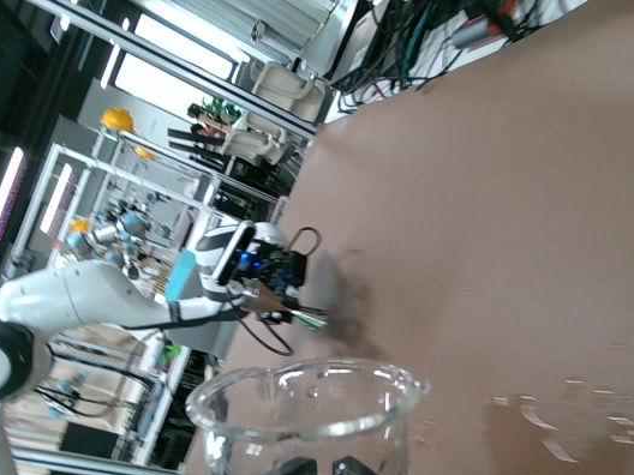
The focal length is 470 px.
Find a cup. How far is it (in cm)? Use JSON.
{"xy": [306, 438], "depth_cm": 8.6}
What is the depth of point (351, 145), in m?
1.057
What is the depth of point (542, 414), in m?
0.375
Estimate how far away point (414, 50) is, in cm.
89.6
